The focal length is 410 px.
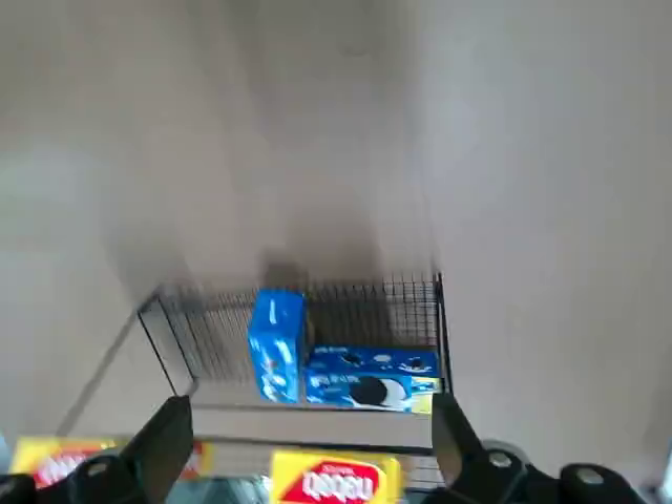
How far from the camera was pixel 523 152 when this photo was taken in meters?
0.424

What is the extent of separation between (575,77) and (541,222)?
0.150 meters

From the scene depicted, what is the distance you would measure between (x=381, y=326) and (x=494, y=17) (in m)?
0.374

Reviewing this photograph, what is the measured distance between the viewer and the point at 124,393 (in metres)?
0.704

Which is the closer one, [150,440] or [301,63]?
[150,440]

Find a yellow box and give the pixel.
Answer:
(337, 479)

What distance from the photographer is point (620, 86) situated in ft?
1.258

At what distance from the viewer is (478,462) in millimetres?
96

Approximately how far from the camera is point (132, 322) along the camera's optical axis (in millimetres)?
626

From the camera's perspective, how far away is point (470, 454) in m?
0.102

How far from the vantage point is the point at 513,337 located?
0.527m

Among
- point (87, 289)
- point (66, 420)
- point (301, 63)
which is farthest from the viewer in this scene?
point (66, 420)

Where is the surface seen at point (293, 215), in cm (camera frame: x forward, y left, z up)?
(50.1, 5.4, 4.7)

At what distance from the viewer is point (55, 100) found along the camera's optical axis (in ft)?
1.586

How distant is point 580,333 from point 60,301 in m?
0.750

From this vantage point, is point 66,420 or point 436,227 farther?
point 66,420

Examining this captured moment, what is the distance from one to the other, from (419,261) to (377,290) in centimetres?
6.8

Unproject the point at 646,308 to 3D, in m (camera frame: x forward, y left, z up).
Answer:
(0.479, -0.367, -0.065)
